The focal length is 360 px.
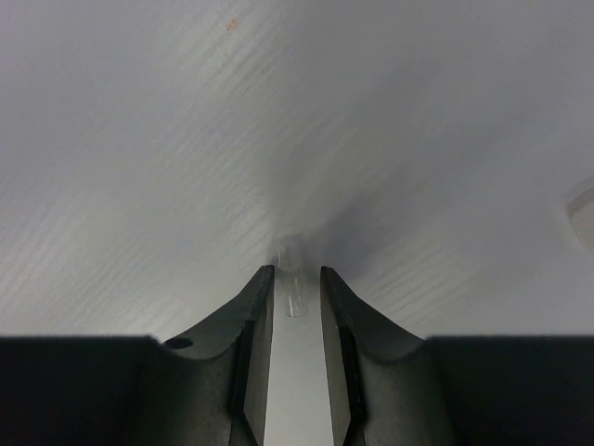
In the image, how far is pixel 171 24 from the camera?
121mm

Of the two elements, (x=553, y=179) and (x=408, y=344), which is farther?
(x=553, y=179)

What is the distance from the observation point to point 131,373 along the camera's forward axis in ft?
0.110

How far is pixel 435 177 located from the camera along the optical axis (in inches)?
5.22

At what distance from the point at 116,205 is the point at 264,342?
8.6 cm

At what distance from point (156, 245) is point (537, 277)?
0.515ft

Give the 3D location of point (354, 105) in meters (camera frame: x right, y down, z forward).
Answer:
(0.018, -0.042, 0.126)

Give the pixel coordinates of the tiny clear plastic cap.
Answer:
[290, 254]

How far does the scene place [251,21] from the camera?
0.390ft

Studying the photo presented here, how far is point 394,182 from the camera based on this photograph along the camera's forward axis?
0.442ft

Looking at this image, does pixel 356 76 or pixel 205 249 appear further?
pixel 205 249

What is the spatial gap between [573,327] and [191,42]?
0.187 metres

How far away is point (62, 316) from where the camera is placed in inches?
6.81

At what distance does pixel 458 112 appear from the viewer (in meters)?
0.124

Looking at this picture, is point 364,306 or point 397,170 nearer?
point 364,306

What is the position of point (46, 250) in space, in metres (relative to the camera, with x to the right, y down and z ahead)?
(-0.113, 0.010, 0.159)

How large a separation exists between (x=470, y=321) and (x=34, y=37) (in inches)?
7.85

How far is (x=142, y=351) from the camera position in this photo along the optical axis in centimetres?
3.6
